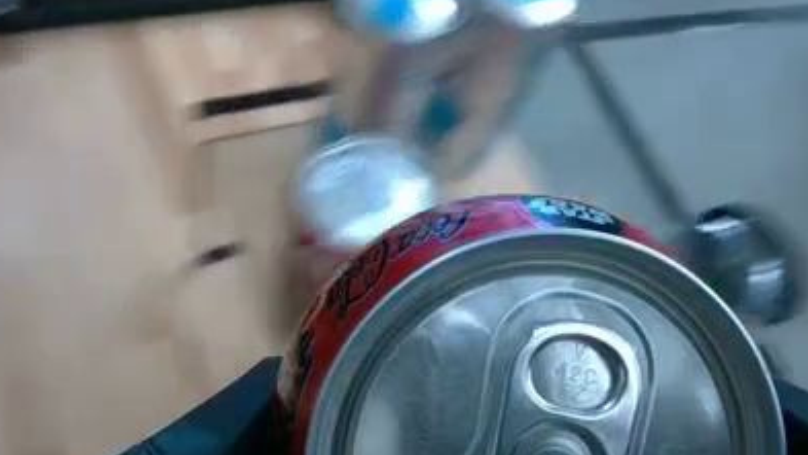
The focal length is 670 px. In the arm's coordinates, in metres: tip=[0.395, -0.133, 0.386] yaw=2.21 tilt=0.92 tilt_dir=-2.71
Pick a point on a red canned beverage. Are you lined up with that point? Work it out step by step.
Red canned beverage: at (545, 439)
Where the gripper would land if lowered vertically: (524, 393)
Offset right in the image ≈ -0.010 m (as if seen from straight overhead; perspective puts the point's pixel right of the landing spot)
Offset up in the image ≈ -0.019 m
Image right, in the arm's axes = (cos(yaw), sin(yaw)) = (cos(2.21), sin(2.21)) = (-0.597, 0.803)
Image up, in the arm's axes = (-sin(yaw), cos(yaw)) = (-0.803, -0.597)
Move = offset right × image right + offset up × image up = -0.010 × (-0.597, 0.803) + (-0.019) × (-0.803, -0.597) = (0.021, 0.003) m
Goal = tip + move = (0.395, -0.133) + (0.021, 0.003) = (0.416, -0.130) m
Length of the move = √(0.021² + 0.003²) = 0.021 m
Lined up (within 0.02 m)? 0.021 ≥ 0.02, so no
